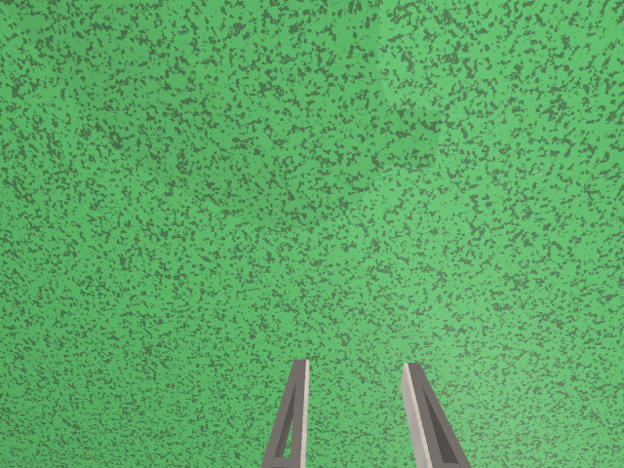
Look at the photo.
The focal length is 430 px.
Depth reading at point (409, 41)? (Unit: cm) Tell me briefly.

It's 16.8cm away.

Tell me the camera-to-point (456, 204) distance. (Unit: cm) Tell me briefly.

The depth is 19.5cm.

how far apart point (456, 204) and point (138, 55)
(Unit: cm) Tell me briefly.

About 15.1cm, straight-line.

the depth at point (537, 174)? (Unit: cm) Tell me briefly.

Roughly 18.6cm from the viewpoint.

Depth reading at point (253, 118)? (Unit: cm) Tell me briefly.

Looks like 18.6cm.

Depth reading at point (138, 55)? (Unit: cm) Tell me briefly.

It's roughly 17.9cm from the lens.

